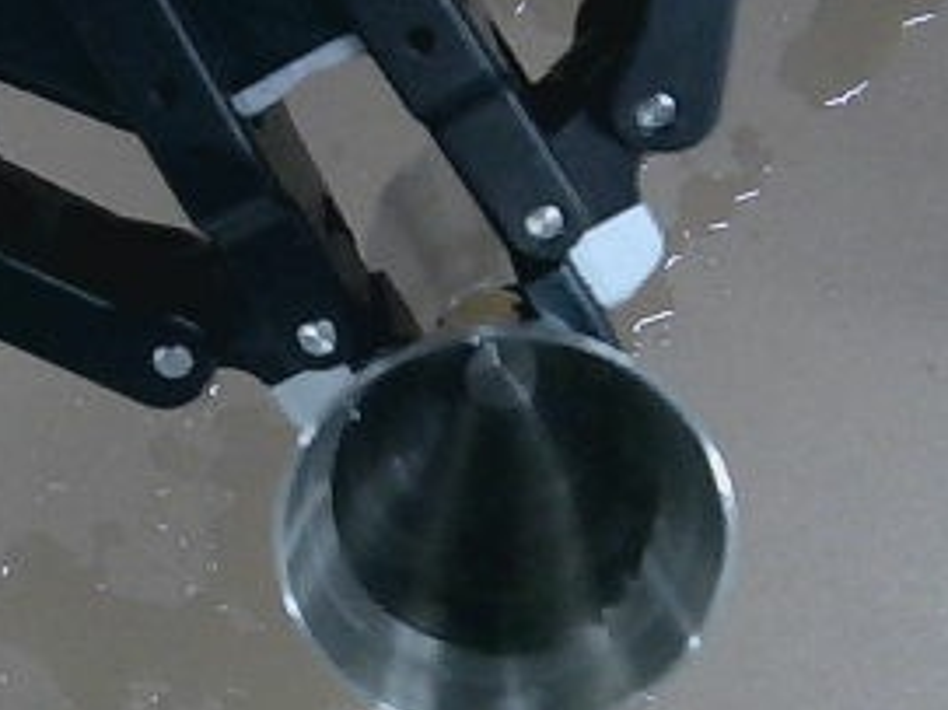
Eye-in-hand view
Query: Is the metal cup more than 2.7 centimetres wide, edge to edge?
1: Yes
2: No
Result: 1
